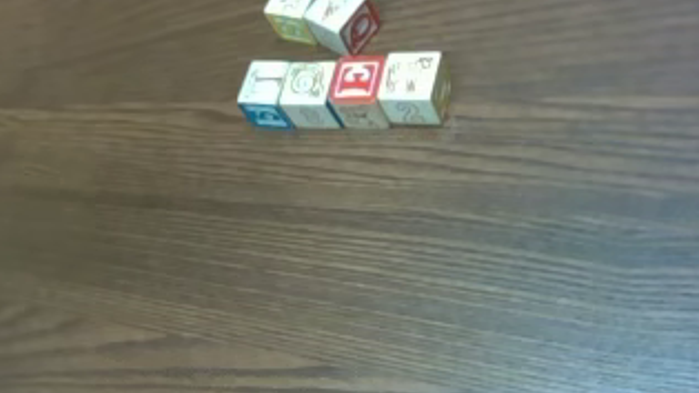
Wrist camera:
the depth at pixel (544,336) in centimetres? Answer: The depth is 35.5cm.
How far is pixel (118,132) away from pixel (535,369) in centimetres? Answer: Somewhere around 33.0cm.
depth of pixel (118,132) relative to pixel (535,369), how much more
Measure in centimetres. Answer: Just about 16.5cm.
Can you tell if pixel (689,67) is more than 60cm away from the camera? Write 1 for yes and 0 for no. Answer: 0
Looking at this photo, would you say pixel (546,387) is nearer to the camera than pixel (165,314)? Write 1 for yes and 0 for no. Answer: 1
Give me the direct distance from pixel (546,387) to pixel (544,336). Measure in centimetres. Answer: Estimated: 2.4cm.
